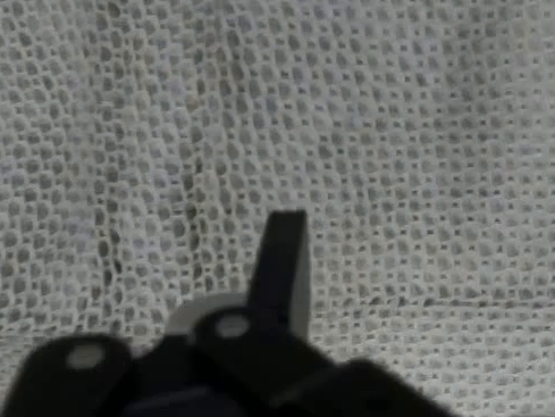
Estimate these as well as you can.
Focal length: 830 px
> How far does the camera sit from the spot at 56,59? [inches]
The camera is 9.4 in from the spot at 56,59.
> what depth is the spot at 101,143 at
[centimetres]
Its depth is about 24.1 cm.
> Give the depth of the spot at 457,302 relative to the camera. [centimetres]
Looks like 24.0 cm.
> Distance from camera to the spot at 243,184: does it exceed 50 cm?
no
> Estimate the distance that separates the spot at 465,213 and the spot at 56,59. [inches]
I get 4.9 in.
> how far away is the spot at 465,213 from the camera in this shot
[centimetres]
It's 23.1 cm away.
